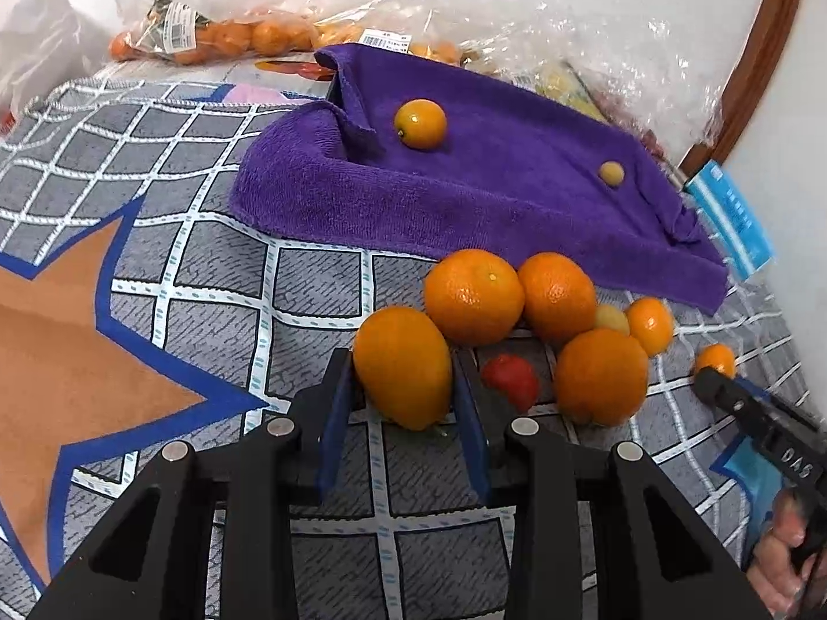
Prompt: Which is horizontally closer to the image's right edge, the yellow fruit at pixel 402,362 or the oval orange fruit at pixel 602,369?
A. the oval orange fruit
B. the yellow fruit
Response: A.

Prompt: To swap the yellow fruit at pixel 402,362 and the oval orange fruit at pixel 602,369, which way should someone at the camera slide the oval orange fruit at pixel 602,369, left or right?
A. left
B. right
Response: A.

